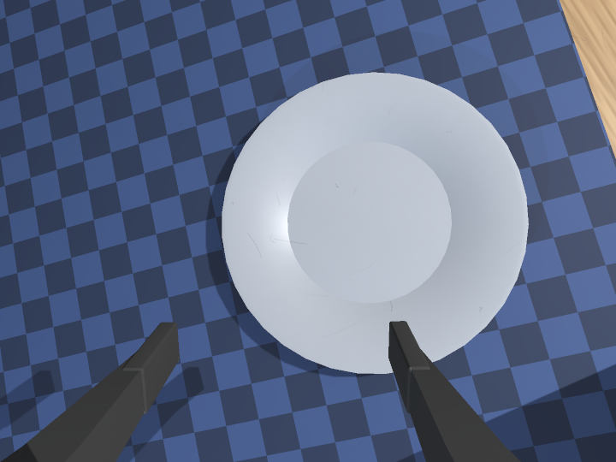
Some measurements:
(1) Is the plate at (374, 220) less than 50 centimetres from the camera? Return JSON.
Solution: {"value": true}
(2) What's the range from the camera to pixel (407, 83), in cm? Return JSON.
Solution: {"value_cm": 24.8}
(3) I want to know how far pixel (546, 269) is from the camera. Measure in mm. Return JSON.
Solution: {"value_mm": 240}
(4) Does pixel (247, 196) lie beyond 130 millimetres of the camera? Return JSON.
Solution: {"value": true}
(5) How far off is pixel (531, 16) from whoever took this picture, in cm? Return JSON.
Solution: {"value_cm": 25.6}
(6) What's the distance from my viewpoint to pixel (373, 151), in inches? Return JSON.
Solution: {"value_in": 10.2}
